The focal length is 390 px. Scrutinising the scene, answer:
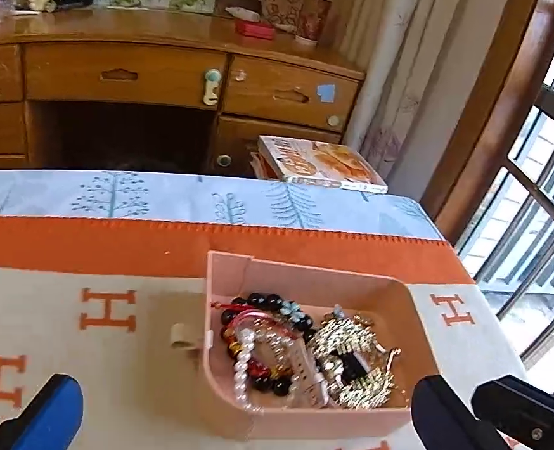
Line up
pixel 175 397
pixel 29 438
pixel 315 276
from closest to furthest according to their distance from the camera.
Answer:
1. pixel 29 438
2. pixel 175 397
3. pixel 315 276

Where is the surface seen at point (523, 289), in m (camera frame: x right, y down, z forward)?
(0.527, 0.120, 0.702)

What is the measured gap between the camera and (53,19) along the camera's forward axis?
0.840 meters

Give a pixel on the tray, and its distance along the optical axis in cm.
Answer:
(302, 275), 31.7 cm

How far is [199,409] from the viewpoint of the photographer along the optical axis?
0.235 metres

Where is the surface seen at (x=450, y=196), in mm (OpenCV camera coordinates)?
(407, -73, 851)

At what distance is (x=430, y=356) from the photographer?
0.273m

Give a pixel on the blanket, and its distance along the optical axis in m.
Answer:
(118,408), 0.224 m

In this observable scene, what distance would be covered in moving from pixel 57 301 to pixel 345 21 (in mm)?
1075

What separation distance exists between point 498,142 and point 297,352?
2.500ft

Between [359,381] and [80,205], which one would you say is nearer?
[359,381]

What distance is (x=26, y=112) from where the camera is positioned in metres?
0.800

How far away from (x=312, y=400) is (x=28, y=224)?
0.310 meters

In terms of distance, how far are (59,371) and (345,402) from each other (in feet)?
0.658

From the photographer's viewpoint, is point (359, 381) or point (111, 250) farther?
point (111, 250)

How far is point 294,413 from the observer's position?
0.210m

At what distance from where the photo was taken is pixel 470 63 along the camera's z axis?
0.767m

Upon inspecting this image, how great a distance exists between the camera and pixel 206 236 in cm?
38.3

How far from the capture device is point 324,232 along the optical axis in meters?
0.435
